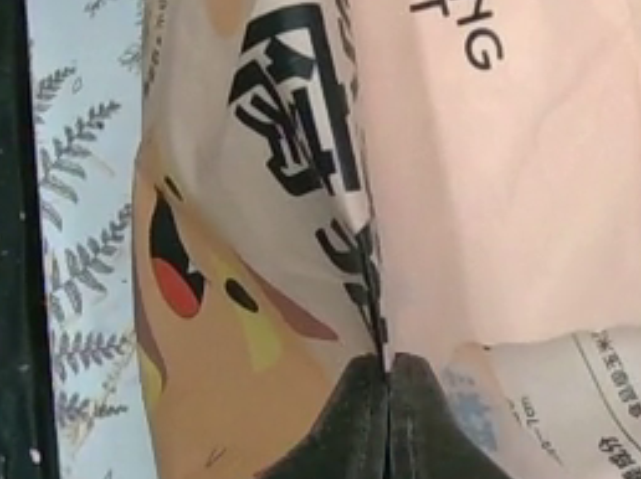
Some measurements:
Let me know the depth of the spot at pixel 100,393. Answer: 300 mm
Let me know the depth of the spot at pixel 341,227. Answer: 136 mm
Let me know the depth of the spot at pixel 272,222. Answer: 153 mm
